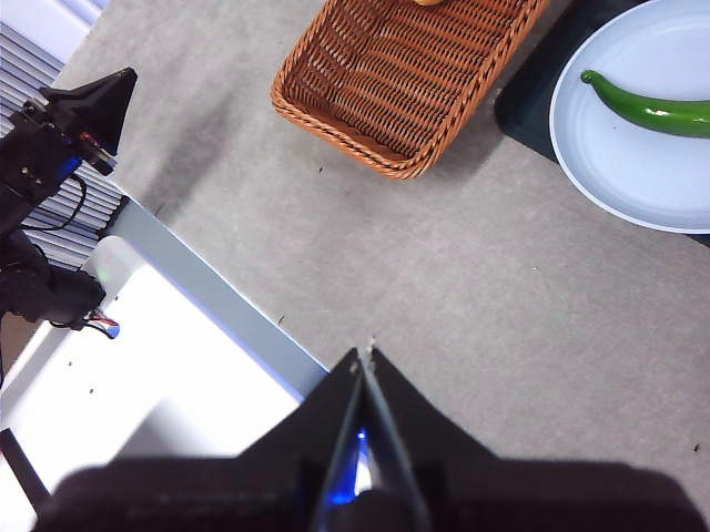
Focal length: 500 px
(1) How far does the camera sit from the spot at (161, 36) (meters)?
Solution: ~0.660 m
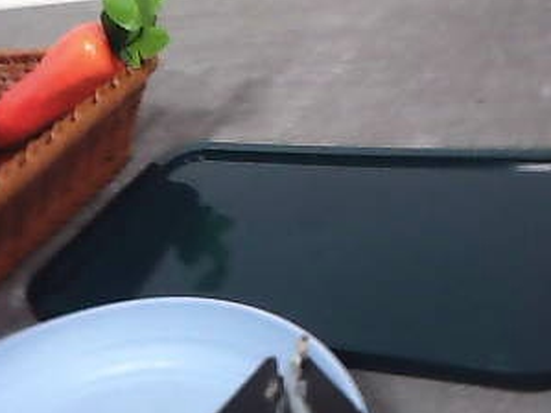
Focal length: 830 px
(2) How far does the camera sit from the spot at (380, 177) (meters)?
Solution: ~0.435 m
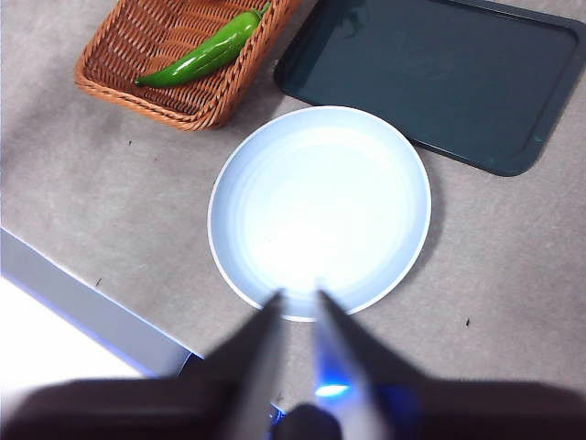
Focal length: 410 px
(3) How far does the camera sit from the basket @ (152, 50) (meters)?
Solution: ~0.487 m
